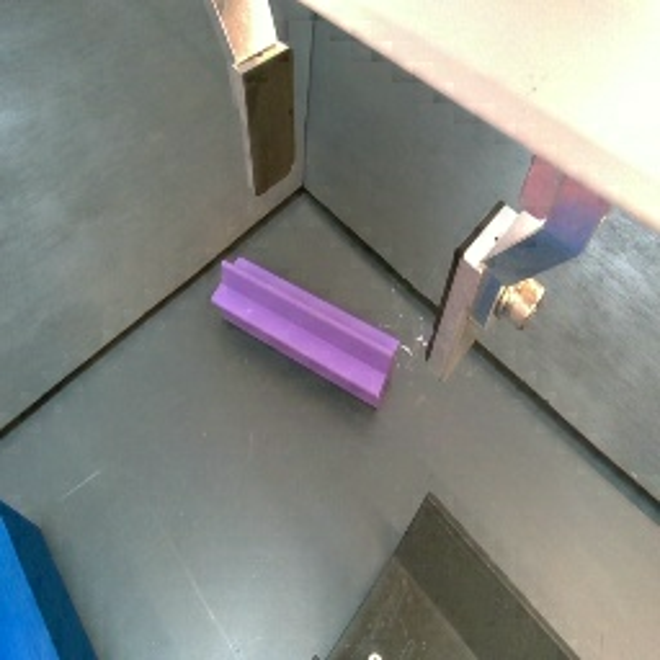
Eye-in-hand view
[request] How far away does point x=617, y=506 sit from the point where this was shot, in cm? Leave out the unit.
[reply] 28.1
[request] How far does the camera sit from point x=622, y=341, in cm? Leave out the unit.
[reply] 28.5
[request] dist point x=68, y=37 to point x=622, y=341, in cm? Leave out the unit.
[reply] 44.7
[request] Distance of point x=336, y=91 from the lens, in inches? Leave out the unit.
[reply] 16.0
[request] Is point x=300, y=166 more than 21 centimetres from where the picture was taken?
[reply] Yes.
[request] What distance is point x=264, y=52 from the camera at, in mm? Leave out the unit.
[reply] 157
